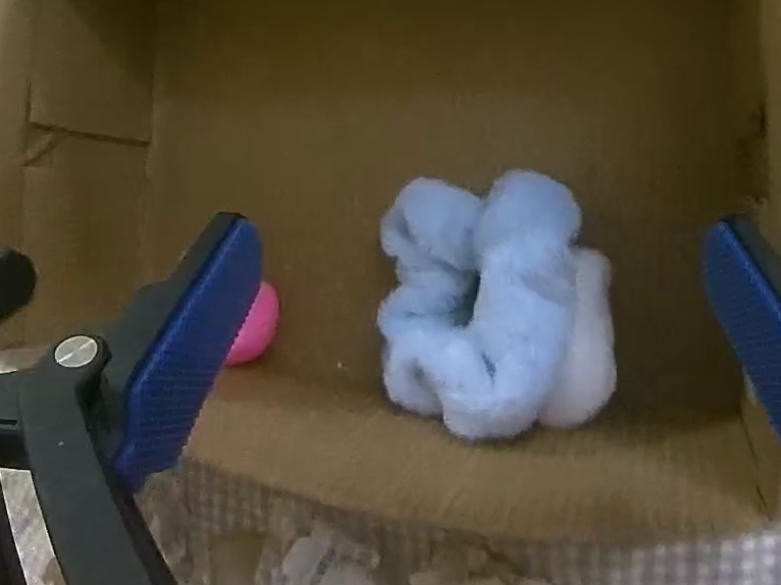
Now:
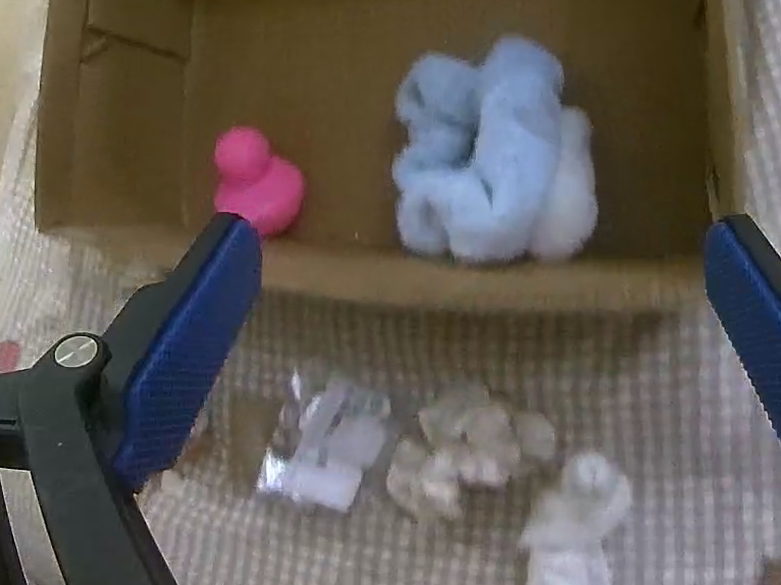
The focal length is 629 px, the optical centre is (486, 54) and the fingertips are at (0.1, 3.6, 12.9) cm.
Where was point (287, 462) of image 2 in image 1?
out of view
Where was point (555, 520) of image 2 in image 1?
out of view
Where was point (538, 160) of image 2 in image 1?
[550, 329]
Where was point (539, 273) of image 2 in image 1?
[549, 454]
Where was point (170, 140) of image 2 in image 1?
[132, 238]
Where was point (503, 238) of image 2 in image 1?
[507, 420]
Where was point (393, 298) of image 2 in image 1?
[378, 506]
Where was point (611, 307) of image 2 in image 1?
[632, 532]
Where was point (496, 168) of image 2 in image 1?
[499, 341]
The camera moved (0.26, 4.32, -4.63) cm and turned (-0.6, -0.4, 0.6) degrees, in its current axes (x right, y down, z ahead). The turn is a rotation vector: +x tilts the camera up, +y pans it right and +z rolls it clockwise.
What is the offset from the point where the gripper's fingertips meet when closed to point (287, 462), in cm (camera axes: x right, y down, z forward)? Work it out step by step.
Match in image 1: out of view, so can't triangulate
Depth ~ 20.7 cm
Right of the camera ~ -8.1 cm
Down from the camera ~ 16.6 cm
Offset = (right, down, depth) - fingertips = (-8.1, 16.6, 20.7) - (0.1, 3.6, 12.9) = (-8.2, 13.0, 7.8) cm
Between the fingers? no
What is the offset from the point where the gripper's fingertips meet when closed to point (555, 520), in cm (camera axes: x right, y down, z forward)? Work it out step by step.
Match in image 1: out of view, so can't triangulate
Depth ~ 16.9 cm
Right of the camera ~ 2.3 cm
Down from the camera ~ 15.8 cm
Offset = (right, down, depth) - fingertips = (2.3, 15.8, 16.9) - (0.1, 3.6, 12.9) = (2.2, 12.2, 4.0) cm
Between the fingers? no
